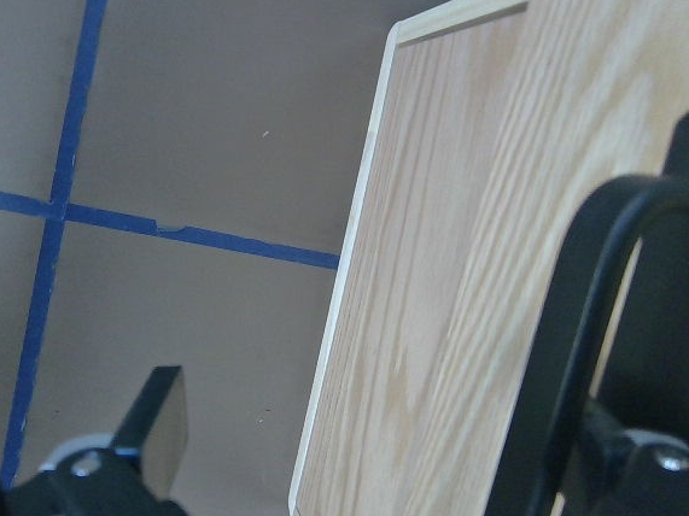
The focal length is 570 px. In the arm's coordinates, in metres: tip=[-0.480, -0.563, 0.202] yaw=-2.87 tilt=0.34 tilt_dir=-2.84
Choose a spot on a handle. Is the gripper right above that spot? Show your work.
Handle: at (574, 355)
Spot straight below the gripper: (229, 249)
Gap right in the picture ≈ 0.024 m
Gap up in the picture ≈ 0.026 m (measured in the arm's xy plane; from this camera angle, the point appears below the landing spot)
Picture right, in the arm's axes = (cos(yaw), sin(yaw)) = (cos(-2.87), sin(-2.87)) = (-0.963, -0.268)
Picture up, in the arm's axes = (-sin(yaw), cos(yaw)) = (0.268, -0.963)
Move = gap right × picture right + gap up × picture up = 0.024 × (-0.963, -0.268) + 0.026 × (0.268, -0.963) = (-0.016, -0.031) m
Goal = tip + move = (-0.480, -0.563) + (-0.016, -0.031) = (-0.496, -0.594) m
Distance to move = √((-0.016)² + (-0.031)²) = 0.035 m
Lined up (within 0.02 m)? 0.035 ≥ 0.02, so no
